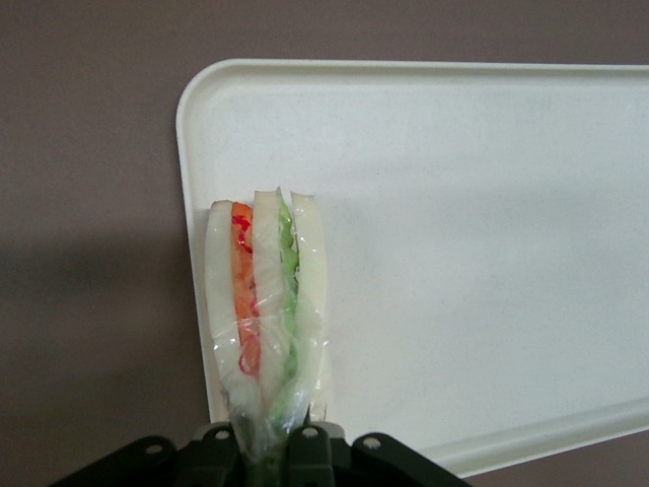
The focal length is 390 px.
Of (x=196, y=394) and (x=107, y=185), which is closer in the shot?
(x=107, y=185)

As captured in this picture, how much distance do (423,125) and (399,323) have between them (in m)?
0.125

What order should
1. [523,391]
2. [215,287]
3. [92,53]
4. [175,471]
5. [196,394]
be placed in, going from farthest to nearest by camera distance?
1. [523,391]
2. [196,394]
3. [92,53]
4. [215,287]
5. [175,471]

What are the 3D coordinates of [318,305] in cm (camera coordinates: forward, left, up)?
(15.7, 0.3, -2.3)

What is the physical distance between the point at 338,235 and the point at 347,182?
0.032 m

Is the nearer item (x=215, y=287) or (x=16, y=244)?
(x=215, y=287)

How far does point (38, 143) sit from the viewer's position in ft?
0.639

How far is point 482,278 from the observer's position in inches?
10.47

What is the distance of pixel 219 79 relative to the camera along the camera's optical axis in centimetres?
20.9

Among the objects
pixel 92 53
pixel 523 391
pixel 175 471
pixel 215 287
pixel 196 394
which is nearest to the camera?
pixel 175 471

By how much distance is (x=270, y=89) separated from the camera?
0.218 meters

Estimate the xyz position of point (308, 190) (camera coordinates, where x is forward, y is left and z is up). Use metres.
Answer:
(0.229, 0.011, 0.034)

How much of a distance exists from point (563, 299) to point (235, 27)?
281mm

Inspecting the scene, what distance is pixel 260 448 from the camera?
11.9 cm

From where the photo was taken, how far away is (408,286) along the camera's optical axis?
0.252m

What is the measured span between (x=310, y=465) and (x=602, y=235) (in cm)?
29.0

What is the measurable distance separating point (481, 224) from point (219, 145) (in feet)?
0.567

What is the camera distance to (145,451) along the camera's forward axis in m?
0.103

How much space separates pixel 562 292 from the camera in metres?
0.284

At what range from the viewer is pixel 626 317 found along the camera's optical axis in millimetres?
302

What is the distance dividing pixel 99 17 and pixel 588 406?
0.409 metres

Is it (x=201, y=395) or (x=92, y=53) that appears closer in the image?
(x=92, y=53)

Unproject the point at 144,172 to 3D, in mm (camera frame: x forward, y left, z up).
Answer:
(208, 97, 40)
